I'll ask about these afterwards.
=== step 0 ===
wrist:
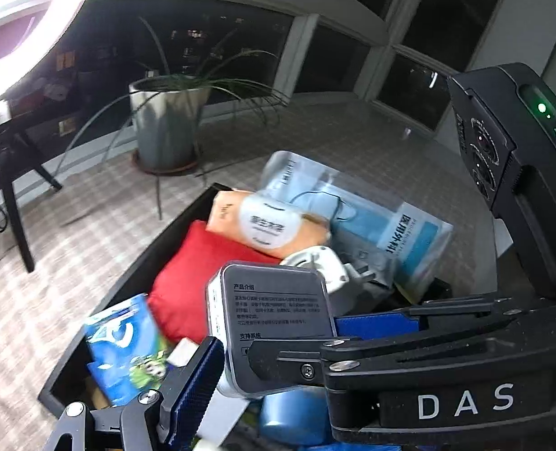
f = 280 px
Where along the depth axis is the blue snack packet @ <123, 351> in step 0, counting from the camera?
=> 17.9cm
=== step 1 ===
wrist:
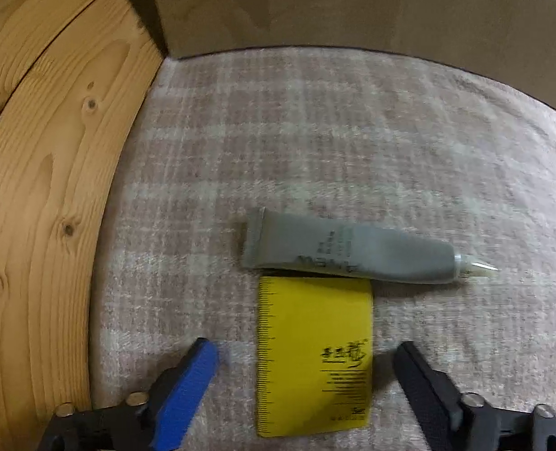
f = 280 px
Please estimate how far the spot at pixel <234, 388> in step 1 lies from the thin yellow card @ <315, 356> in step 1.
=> 4.7cm
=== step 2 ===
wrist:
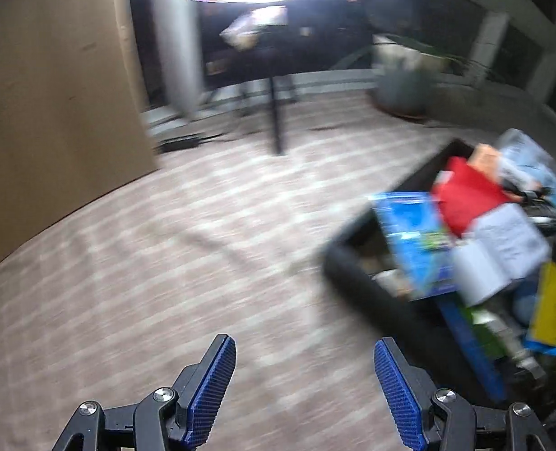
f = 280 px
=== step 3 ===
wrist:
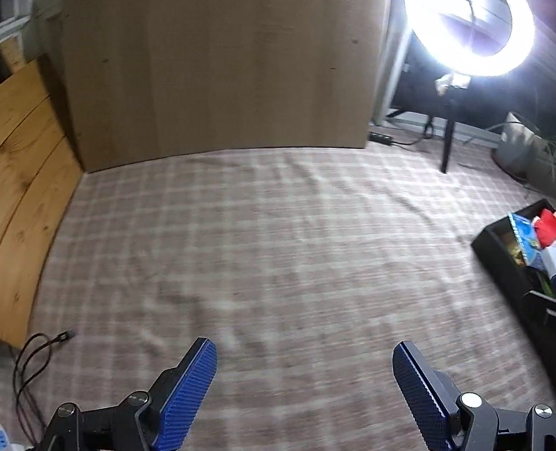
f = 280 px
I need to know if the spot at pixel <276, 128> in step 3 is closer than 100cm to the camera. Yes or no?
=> yes
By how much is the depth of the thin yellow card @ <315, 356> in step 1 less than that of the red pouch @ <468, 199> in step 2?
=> 14.2cm
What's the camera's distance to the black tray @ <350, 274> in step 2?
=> 24.2cm
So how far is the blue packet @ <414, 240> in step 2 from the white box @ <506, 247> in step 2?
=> 9.3cm
